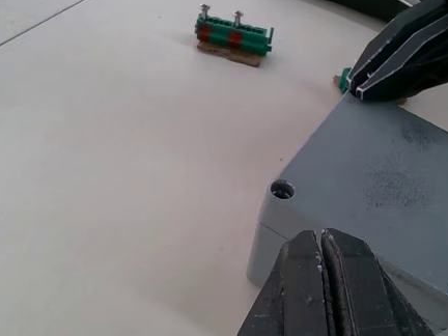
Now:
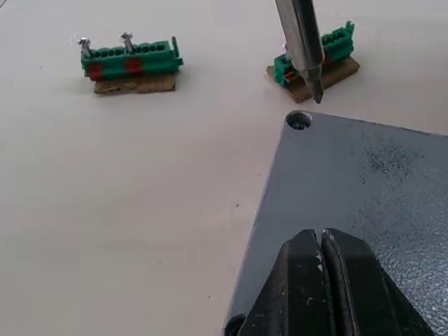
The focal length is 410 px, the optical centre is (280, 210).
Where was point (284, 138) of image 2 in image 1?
[341, 104]
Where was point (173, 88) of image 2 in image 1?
[257, 65]
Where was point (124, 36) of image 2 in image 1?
[237, 13]
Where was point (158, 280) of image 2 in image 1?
[205, 185]
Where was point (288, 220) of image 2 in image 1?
[328, 150]
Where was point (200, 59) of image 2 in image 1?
[284, 53]
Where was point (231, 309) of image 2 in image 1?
[280, 170]
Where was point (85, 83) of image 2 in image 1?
[192, 38]
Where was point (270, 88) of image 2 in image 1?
[331, 91]
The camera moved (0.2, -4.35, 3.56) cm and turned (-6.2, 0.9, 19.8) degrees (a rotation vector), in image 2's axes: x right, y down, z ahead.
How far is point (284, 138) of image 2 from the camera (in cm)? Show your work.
Same point in image 1: (341, 104)
Lens distortion: small
Corrected for the turn = (341, 104) rotated by (6.2, -0.9, -19.8) degrees = (288, 42)
Disparity in y = 42 - 138 = -96 px
Pixels from centre = 42 - 210 = -168 px
Depth = (focal length * move down - pixels from centre * move ahead) / disparity = (410 * (-4.35) - (-168) * 3.56) / (-96) = (-1783.5 - (-598.08)) / (-96) = -1185.42 / (-96) = 12.3 cm
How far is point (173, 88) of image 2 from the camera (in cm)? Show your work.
Same point in image 1: (257, 65)
Lens distortion: small
Corrected for the turn = (257, 65) rotated by (6.2, -0.9, -19.8) degrees = (192, 32)
Disparity in y = 32 - 88 = -56 px
Pixels from centre = 32 - 210 = -178 px
Depth = (focal length * move down - pixels from centre * move ahead) / disparity = (410 * (-4.35) - (-178) * 3.56) / (-56) = (-1783.5 - (-633.68)) / (-56) = -1149.82 / (-56) = 20.5 cm
